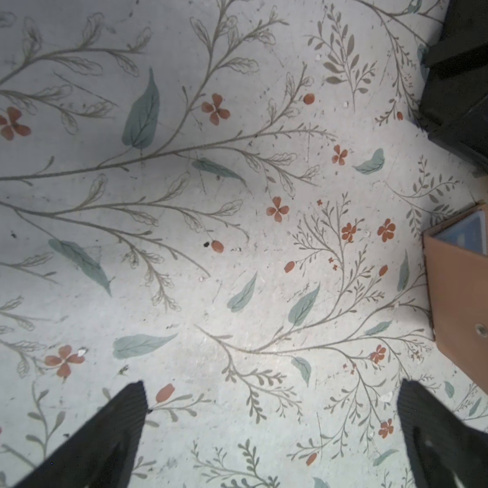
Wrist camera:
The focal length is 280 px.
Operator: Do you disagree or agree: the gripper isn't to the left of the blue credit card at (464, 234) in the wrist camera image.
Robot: Disagree
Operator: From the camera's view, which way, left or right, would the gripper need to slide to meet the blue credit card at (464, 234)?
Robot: Right
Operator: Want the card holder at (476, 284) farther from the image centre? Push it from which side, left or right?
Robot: Left
